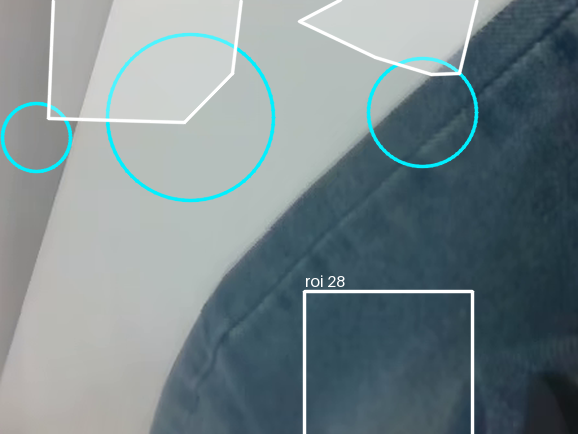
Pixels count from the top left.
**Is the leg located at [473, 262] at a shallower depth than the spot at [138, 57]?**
yes

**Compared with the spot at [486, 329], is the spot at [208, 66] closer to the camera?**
no

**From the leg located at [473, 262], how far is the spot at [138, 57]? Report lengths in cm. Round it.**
Best guess: 17 centimetres.

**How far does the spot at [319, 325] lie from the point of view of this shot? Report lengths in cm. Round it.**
About 26 centimetres from the camera.

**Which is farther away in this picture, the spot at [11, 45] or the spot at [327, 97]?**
The spot at [11, 45], it's more distant.

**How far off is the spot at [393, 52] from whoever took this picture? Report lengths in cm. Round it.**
20 centimetres.

